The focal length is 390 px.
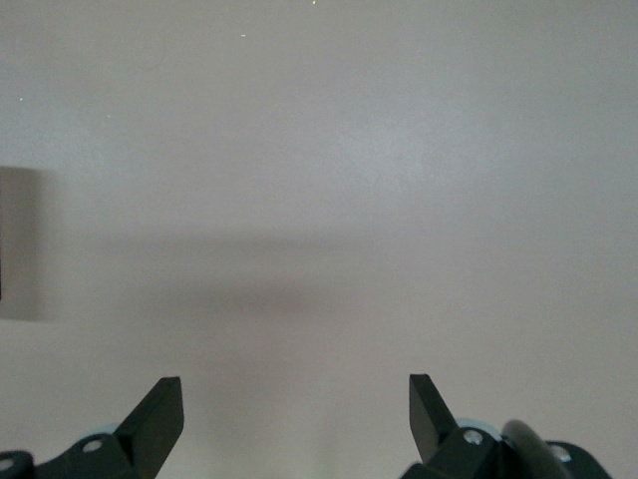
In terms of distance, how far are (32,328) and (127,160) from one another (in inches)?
13.30

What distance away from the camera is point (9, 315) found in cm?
65.1

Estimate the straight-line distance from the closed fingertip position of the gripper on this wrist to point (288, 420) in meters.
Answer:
0.555

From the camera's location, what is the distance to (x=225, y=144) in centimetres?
59.9

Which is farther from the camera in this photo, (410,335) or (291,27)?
(410,335)

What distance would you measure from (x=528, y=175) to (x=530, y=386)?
1.136 feet

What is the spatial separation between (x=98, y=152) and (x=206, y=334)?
0.341 meters

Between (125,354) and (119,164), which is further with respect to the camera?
(125,354)

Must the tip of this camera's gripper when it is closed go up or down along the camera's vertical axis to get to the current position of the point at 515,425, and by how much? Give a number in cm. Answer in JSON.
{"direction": "down", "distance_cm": 5.6}

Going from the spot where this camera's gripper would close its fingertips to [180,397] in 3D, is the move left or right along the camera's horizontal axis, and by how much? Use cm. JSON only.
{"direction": "left", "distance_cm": 4.6}

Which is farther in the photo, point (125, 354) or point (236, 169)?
point (125, 354)

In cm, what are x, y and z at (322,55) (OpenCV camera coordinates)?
(0.1, -27.8, 57.6)

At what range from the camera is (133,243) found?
62.6 cm

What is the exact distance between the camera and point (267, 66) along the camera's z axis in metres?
0.581

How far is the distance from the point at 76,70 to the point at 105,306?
0.379 metres

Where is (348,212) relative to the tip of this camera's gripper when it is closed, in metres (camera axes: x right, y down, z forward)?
(0.053, -0.105, 0.443)

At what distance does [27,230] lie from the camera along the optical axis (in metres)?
0.629

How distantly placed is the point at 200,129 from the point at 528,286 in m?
0.574

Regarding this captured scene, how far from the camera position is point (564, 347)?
623 mm

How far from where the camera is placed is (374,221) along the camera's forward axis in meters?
0.607

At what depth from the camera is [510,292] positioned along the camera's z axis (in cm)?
61.4

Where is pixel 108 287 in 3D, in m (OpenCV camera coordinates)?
(-0.355, 0.078, 0.638)

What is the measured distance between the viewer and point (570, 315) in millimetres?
615

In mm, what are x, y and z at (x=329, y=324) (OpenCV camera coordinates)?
(13, 137, 632)

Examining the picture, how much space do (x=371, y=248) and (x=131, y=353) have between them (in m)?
0.443
